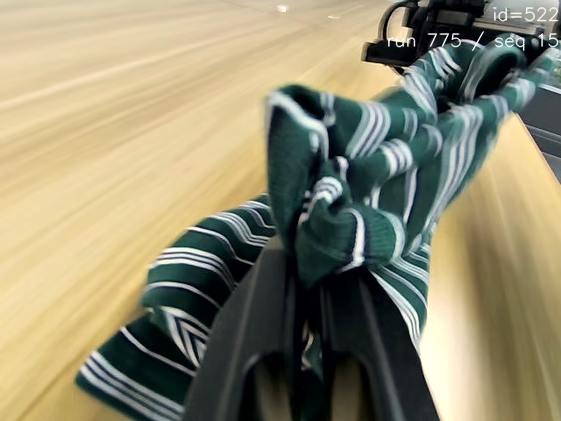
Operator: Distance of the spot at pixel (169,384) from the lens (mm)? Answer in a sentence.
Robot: Along the camera's viewing axis, the spot at pixel (169,384) is 115 millimeters out.
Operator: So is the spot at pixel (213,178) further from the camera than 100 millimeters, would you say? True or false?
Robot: true
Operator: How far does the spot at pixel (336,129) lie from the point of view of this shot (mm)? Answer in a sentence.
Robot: The spot at pixel (336,129) appears at a camera distance of 71 millimeters.
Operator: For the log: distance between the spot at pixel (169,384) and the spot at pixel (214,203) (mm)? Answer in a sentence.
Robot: As the crow flies, the spot at pixel (169,384) to the spot at pixel (214,203) is 129 millimeters.
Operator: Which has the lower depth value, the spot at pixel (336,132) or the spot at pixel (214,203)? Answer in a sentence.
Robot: Comparing the spot at pixel (336,132) and the spot at pixel (214,203), the smaller distance from the camera belongs to the spot at pixel (336,132).
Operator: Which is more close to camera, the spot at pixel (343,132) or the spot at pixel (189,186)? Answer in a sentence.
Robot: Comparing how far the spot at pixel (343,132) and the spot at pixel (189,186) are from the camera, the nearer is the spot at pixel (343,132).
